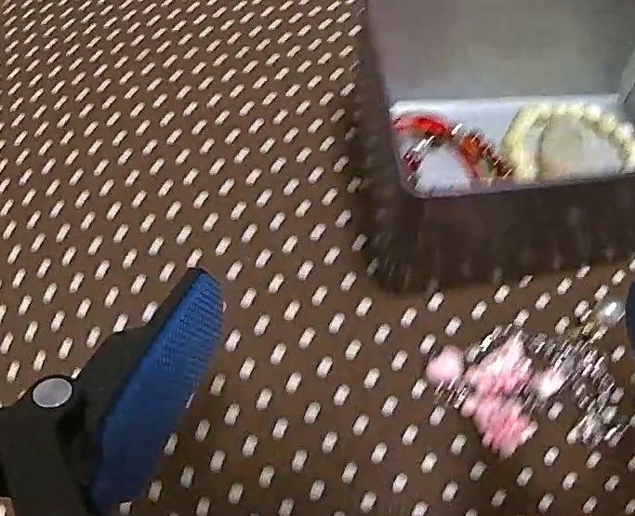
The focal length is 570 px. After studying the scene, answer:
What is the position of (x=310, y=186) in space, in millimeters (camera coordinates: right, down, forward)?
(-3, -29, 233)

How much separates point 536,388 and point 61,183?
0.668 ft

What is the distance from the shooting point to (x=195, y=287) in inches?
4.40

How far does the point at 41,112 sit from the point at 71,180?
0.158 feet

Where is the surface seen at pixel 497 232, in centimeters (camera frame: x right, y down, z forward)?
(5.7, -0.7, 17.5)

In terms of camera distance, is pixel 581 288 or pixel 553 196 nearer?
pixel 553 196

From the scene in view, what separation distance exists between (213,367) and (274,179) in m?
0.082

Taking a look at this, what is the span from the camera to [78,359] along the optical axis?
0.638 feet

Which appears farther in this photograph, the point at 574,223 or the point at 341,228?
the point at 341,228

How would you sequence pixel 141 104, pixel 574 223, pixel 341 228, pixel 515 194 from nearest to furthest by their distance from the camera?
pixel 515 194, pixel 574 223, pixel 341 228, pixel 141 104

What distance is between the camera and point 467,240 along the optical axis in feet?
0.580

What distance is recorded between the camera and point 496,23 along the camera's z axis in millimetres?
210

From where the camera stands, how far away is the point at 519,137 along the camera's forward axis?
0.237m

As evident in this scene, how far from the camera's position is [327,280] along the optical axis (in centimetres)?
21.3

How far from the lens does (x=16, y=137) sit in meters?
0.240

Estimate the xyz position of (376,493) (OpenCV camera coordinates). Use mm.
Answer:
(16, 78, 176)

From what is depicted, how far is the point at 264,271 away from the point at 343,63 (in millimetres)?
118

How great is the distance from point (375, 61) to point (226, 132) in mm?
87

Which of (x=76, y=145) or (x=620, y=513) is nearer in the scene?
(x=620, y=513)

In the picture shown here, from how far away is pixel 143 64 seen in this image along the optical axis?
265 millimetres

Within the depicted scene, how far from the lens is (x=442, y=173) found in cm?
23.4

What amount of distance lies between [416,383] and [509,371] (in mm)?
33

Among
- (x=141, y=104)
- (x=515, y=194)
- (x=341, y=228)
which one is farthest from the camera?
(x=141, y=104)
